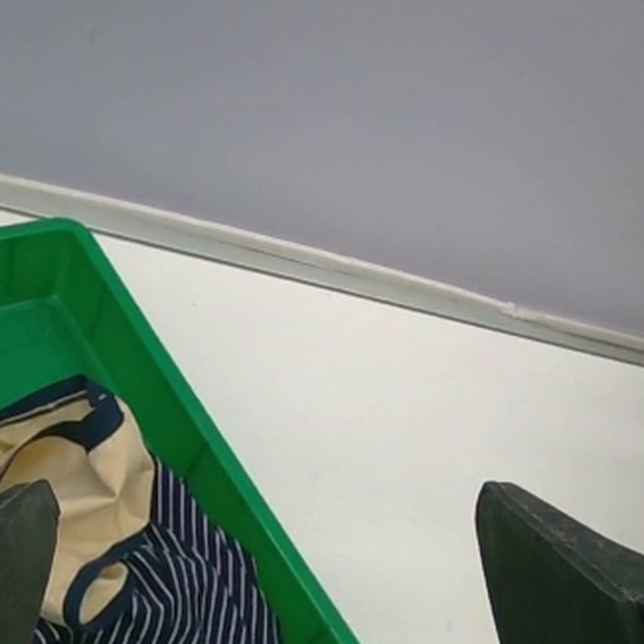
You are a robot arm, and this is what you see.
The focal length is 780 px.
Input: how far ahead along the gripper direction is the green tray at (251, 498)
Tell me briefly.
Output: The approach-axis offset between the TCP and the green tray at (251, 498) is 14.8 cm.
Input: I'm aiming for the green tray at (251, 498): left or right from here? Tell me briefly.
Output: Aligning the TCP with the green tray at (251, 498) requires a shift to the left.
